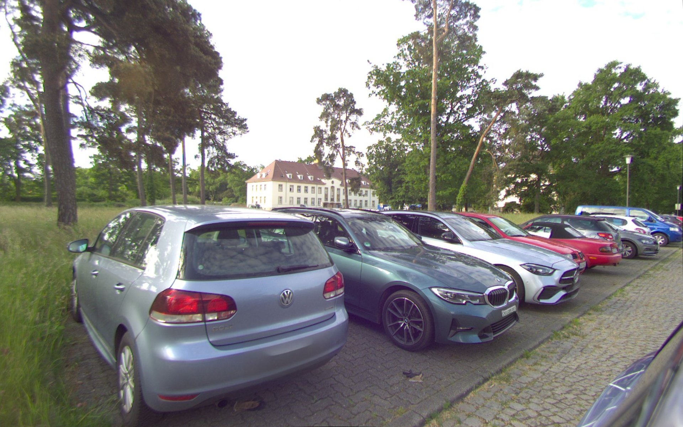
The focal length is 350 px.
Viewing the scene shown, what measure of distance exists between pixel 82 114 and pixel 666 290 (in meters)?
13.7

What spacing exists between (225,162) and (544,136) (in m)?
47.0

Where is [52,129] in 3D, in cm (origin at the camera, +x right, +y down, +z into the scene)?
(-789, -214, 980)

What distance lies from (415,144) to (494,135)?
10.6m

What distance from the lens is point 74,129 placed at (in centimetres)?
896

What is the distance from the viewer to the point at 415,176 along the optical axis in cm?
5143

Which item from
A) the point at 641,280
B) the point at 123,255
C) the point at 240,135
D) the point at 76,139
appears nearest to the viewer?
the point at 123,255

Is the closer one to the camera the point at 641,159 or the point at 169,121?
the point at 169,121

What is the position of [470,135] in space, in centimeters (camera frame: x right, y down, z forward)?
(2075, -1112, 5500)

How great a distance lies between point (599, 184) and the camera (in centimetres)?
5780

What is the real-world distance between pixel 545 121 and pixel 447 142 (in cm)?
1970

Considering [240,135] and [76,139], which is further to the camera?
[240,135]

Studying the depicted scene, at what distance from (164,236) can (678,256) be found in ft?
57.8

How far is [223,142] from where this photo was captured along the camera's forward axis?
49258 mm

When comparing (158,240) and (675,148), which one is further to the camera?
(675,148)

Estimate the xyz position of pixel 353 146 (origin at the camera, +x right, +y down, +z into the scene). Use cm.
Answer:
(290, -1053, 6161)

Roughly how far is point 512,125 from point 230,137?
37640 mm

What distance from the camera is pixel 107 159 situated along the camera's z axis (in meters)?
8.66

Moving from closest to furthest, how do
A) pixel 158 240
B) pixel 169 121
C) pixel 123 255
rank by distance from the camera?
pixel 158 240
pixel 123 255
pixel 169 121

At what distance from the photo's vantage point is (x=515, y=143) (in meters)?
45.1

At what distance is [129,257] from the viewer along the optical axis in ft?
9.57

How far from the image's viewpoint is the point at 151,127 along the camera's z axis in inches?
283

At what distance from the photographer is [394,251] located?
14.5 feet
